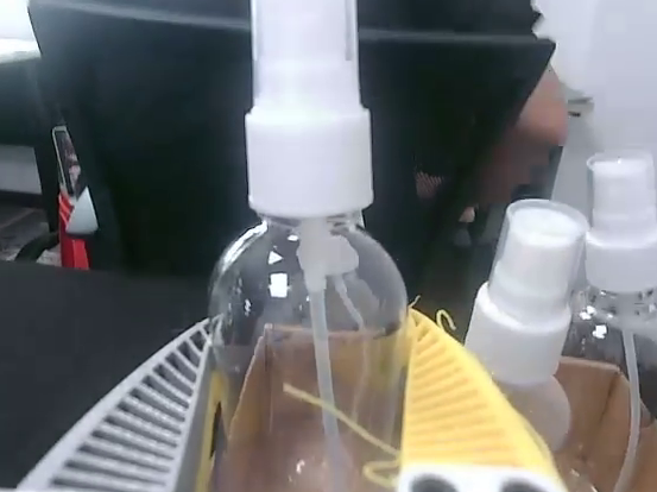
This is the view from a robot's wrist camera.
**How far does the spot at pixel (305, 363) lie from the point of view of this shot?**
Roughly 10.2 cm

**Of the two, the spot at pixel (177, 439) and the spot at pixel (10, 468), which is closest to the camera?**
The spot at pixel (177, 439)

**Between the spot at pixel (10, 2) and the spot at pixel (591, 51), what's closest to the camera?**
The spot at pixel (591, 51)

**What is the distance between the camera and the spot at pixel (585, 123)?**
Roughly 142.2 cm

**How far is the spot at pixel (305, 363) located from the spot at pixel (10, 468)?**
Roughly 19.5 cm

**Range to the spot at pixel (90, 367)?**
Roughly 28.8 cm

